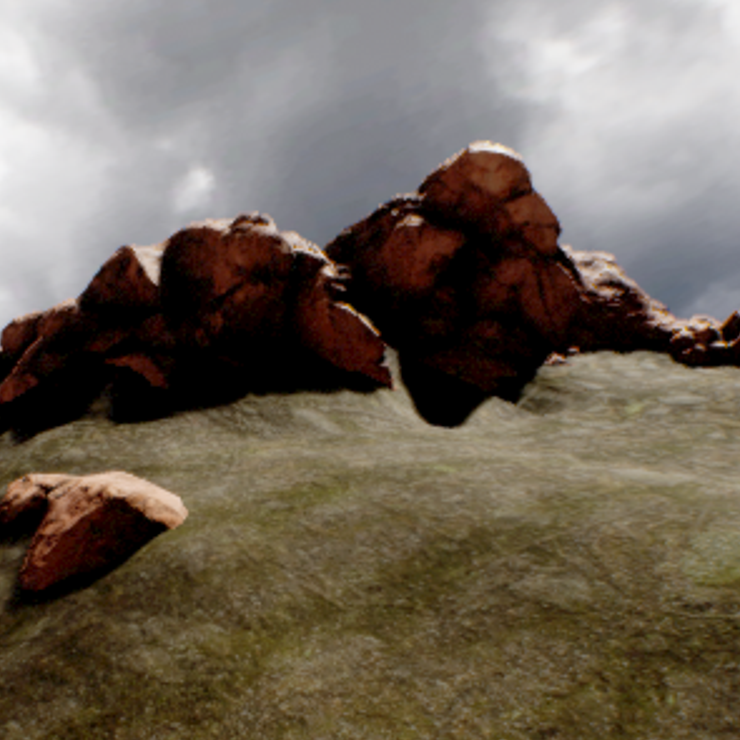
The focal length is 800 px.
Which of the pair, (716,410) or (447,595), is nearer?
(447,595)

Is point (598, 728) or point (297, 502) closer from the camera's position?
point (598, 728)

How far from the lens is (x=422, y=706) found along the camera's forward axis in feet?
31.7

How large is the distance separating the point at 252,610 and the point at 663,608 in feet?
18.5

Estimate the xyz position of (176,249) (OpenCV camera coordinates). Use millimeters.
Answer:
(-5995, -3547, 25184)

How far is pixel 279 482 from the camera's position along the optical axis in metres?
15.5

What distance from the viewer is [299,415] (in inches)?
813

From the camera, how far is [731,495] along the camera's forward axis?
1434cm

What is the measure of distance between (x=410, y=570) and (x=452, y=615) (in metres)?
1.23

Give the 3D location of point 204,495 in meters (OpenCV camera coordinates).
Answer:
(-3.18, 2.41, 15.00)

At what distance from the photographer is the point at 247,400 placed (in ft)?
68.0

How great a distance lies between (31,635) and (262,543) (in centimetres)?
397

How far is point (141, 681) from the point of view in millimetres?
9955

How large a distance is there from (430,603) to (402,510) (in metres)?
2.65

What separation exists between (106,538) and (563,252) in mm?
23256

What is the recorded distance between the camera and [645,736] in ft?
29.8

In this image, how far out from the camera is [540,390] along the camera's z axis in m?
26.0

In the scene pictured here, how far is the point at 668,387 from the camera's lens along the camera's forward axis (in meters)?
25.4

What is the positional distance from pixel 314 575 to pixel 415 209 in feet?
72.3

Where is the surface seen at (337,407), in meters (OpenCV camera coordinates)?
(-0.93, 1.08, 21.57)

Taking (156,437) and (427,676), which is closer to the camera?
(427,676)

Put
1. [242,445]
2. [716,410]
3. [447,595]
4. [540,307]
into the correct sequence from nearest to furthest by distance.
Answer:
[447,595] < [242,445] < [716,410] < [540,307]

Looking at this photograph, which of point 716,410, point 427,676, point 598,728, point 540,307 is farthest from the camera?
point 540,307
